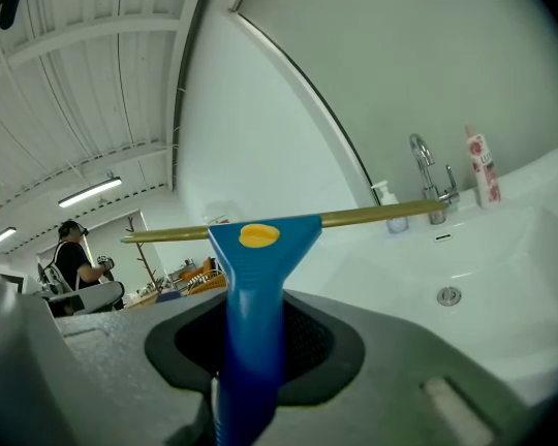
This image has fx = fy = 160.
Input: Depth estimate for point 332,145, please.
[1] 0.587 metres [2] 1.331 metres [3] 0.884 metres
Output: 1
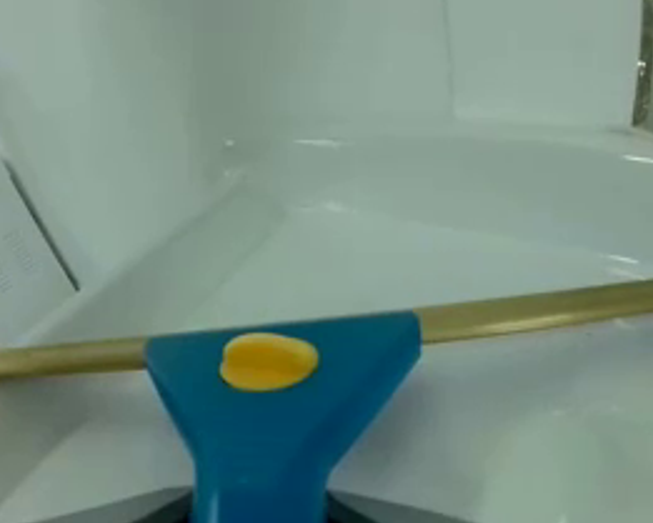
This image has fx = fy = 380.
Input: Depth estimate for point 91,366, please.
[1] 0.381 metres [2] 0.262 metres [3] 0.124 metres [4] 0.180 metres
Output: 3
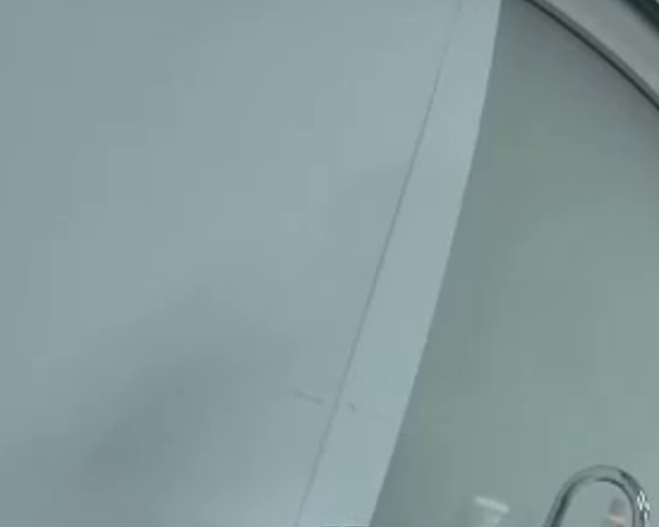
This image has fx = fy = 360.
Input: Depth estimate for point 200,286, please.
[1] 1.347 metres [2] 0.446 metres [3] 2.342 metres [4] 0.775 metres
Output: 2
